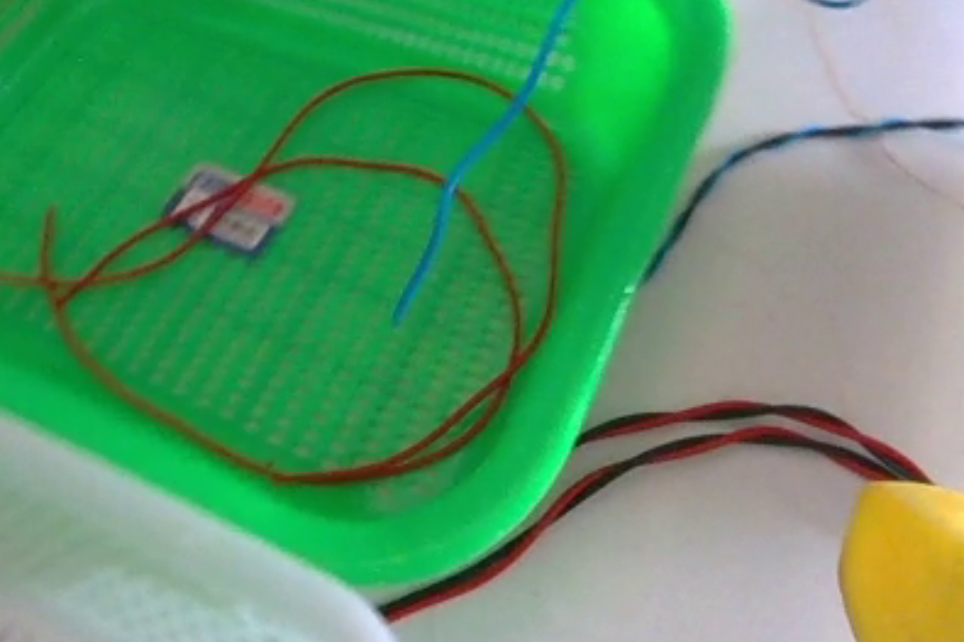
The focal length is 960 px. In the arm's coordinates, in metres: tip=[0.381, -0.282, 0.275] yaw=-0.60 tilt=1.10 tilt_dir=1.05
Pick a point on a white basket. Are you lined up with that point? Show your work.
White basket: pixel (118, 628)
Where the gripper would land, going straight down: below the image
Offset right in the image ≈ -0.134 m
Offset up in the image ≈ 0.045 m
Image right, in the arm's axes = (cos(yaw), sin(yaw)) = (cos(-0.60), sin(-0.60)) = (0.825, -0.565)
Image up, in the arm's axes = (-sin(yaw), cos(yaw)) = (0.565, 0.825)
Move = offset right * image right + offset up * image up = -0.134 * (0.825, -0.565) + 0.045 * (0.565, 0.825) = (-0.085, 0.113) m
New position = tip + move = (0.381, -0.282) + (-0.085, 0.113) = (0.296, -0.169) m
Length of the move = sqrt((-0.085)^2 + 0.113^2) = 0.141 m
Lined up (within 0.02 m)? 0.141 >= 0.02, so no
